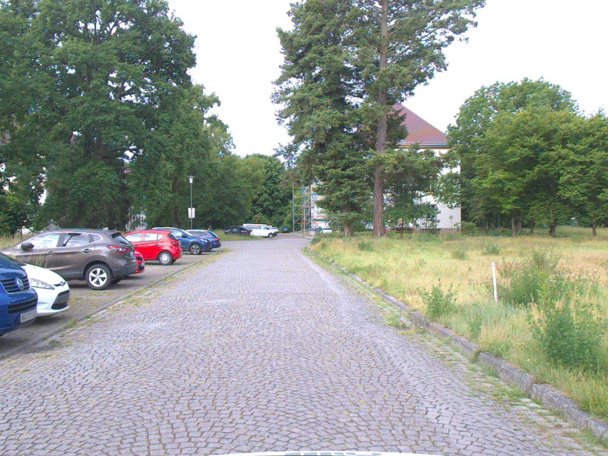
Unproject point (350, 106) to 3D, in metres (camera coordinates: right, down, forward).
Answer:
(3.85, -9.72, 51.30)

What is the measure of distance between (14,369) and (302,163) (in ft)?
140

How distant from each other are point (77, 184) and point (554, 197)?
135 ft

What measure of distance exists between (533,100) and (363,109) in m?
30.3

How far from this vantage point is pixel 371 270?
19.1 metres

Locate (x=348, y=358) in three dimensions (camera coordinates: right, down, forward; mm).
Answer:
(527, 1475, 7283)

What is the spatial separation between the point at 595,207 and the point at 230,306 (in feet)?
146

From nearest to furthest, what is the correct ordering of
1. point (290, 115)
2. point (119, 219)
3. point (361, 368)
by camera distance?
1. point (361, 368)
2. point (290, 115)
3. point (119, 219)

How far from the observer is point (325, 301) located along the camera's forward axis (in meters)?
13.3

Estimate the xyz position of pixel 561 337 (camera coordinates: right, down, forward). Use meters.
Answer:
(2.51, 1.02, 6.02)

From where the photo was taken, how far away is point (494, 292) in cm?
1101

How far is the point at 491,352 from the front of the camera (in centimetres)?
731

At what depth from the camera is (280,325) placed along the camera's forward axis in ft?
31.9

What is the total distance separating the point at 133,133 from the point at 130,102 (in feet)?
27.7

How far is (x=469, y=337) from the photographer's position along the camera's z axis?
8.36 meters

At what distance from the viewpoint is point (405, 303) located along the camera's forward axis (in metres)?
12.1

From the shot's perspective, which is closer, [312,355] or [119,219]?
[312,355]

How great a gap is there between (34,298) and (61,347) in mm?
844

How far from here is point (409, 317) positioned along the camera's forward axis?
11.2 metres

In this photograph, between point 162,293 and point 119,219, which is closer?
point 162,293

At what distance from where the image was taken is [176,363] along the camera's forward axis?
7.16 meters

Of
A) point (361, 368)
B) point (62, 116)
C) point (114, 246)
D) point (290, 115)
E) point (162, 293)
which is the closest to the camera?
point (361, 368)

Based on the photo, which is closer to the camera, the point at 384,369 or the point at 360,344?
the point at 384,369
